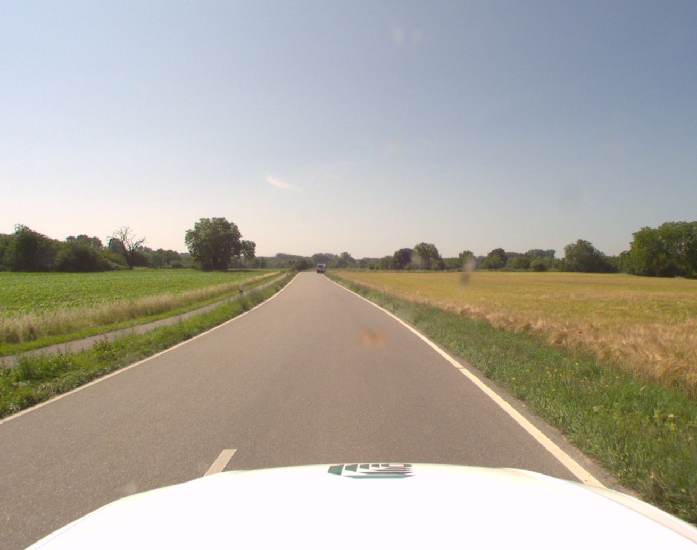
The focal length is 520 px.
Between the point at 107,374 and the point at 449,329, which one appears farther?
the point at 449,329

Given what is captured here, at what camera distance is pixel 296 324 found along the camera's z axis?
52.9 ft

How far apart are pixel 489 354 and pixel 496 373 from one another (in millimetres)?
1008

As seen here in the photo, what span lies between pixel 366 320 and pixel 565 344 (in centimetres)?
833

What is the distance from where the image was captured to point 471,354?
8961 millimetres

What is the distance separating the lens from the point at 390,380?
24.0 feet

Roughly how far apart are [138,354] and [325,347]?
372 centimetres

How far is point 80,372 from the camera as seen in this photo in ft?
28.2

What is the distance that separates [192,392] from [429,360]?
4.04 m

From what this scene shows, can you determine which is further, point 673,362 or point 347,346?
point 347,346

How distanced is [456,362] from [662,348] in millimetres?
3070

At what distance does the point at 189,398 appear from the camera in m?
6.65

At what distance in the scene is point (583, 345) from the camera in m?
8.92

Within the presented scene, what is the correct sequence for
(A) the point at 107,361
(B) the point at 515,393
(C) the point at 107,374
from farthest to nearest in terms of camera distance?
1. (A) the point at 107,361
2. (C) the point at 107,374
3. (B) the point at 515,393

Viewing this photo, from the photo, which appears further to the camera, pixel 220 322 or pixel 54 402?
pixel 220 322

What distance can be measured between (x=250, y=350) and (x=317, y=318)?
7076 millimetres

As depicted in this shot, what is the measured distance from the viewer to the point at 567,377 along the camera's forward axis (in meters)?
6.34

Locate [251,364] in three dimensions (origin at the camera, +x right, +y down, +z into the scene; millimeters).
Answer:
(-1691, 1541, 9091)

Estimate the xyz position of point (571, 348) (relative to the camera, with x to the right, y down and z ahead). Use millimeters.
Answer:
(3998, 1306, 9173)

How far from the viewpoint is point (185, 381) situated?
777 cm

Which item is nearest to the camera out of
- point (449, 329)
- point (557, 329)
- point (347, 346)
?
point (557, 329)

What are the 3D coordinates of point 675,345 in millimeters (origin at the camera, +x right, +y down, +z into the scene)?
(4898, 1039, 7590)

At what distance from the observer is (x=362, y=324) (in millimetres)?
15589
